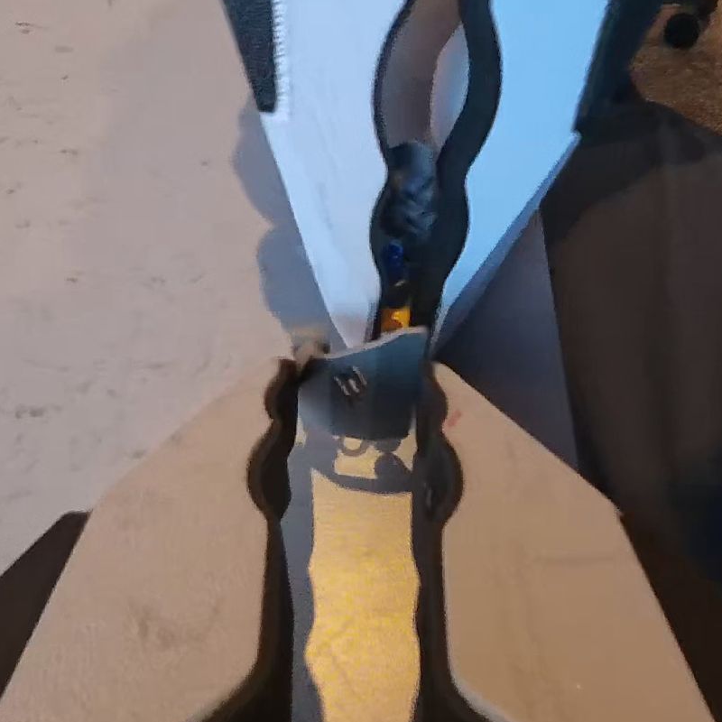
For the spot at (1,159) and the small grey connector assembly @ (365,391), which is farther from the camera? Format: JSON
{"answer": "spot at (1,159)"}
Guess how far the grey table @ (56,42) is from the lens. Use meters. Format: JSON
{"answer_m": 0.251}
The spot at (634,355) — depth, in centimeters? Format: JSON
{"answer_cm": 29.7}
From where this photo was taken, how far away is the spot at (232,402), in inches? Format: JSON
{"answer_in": 4.6}
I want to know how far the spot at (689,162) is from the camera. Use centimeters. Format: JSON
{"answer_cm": 34.4}
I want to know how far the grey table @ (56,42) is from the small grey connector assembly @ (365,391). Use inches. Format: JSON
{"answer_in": 7.3}
